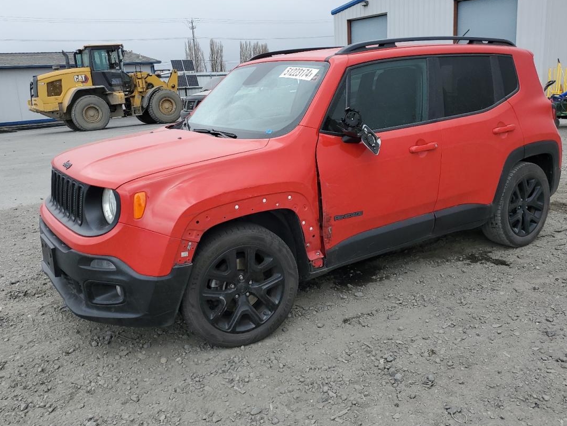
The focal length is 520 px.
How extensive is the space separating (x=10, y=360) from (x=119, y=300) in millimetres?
912

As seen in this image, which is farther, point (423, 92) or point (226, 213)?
point (423, 92)

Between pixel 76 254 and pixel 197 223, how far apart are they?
717mm

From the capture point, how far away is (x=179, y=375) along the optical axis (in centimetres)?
303

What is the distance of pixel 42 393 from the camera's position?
2.88 metres

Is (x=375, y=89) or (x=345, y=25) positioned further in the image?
(x=345, y=25)

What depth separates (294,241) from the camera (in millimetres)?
3456

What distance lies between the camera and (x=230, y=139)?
3439mm

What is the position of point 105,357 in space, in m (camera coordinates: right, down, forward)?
(-1.09, 0.89, 3.22)

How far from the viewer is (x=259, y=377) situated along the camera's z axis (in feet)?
9.79

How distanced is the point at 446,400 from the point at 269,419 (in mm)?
912

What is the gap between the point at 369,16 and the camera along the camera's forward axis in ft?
70.3

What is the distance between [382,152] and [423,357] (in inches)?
54.4

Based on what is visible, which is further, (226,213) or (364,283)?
(364,283)

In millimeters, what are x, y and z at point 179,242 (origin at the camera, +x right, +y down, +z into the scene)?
(-571, 159, 2867)

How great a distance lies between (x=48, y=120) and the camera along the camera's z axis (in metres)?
28.8

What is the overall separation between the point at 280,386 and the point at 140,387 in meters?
0.79

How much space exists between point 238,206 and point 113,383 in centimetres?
122

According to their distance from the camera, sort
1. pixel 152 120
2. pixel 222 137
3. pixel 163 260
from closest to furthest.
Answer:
pixel 163 260
pixel 222 137
pixel 152 120

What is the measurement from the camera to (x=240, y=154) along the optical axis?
3134mm

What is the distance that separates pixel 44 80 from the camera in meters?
18.9

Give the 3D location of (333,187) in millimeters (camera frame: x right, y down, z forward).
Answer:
(329, -170, 3440)

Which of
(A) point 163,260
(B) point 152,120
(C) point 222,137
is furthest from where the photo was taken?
(B) point 152,120
